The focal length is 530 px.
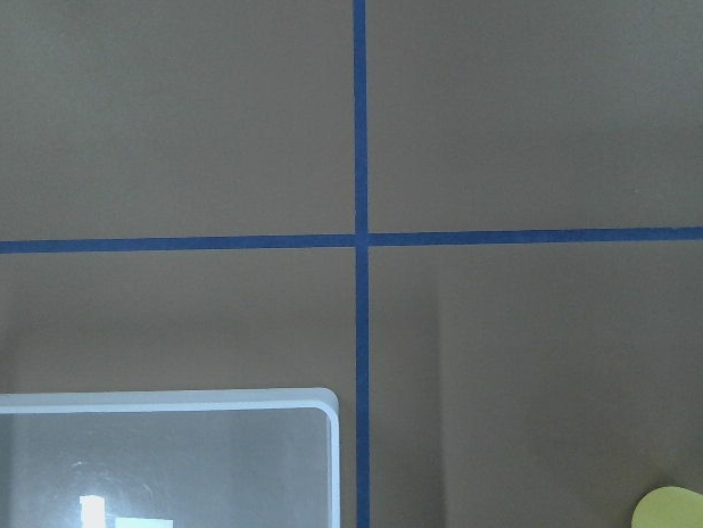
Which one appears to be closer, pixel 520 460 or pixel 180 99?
pixel 520 460

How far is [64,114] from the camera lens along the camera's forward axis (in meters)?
0.43

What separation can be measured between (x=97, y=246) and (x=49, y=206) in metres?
0.05

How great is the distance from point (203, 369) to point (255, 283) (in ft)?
0.25

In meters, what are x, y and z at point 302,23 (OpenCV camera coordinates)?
(-0.039, -0.191, 0.420)

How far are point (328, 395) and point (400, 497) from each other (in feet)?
0.31

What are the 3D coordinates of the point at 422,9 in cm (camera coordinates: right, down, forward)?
(5.6, -19.9, 41.6)

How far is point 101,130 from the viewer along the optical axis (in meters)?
0.42

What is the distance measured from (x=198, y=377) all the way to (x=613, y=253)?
32.7 cm

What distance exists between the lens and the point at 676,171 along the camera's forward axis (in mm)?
397

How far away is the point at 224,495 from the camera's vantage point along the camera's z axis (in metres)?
0.40

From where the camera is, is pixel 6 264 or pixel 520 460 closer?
pixel 520 460

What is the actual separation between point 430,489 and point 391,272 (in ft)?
0.54

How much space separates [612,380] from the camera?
1.275ft

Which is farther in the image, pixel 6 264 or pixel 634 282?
pixel 6 264

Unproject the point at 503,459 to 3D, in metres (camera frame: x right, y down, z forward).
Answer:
(0.112, 0.144, 0.389)

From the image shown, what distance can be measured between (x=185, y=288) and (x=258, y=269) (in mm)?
59

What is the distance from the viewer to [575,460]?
386mm

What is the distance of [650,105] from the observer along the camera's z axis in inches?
15.79

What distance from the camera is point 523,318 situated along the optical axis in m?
0.40

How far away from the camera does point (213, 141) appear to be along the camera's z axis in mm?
417
